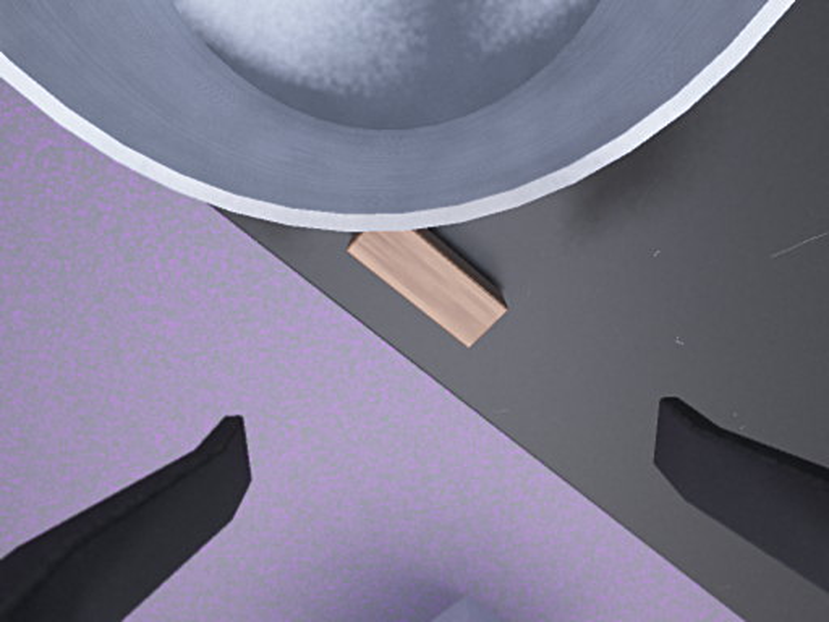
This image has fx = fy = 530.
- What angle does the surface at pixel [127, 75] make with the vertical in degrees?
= 4
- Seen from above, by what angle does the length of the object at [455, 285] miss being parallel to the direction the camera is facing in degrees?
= 50
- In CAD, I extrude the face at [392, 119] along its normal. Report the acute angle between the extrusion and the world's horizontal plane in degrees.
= 90
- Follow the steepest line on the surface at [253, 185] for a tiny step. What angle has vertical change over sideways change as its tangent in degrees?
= 89
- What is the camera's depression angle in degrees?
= 66
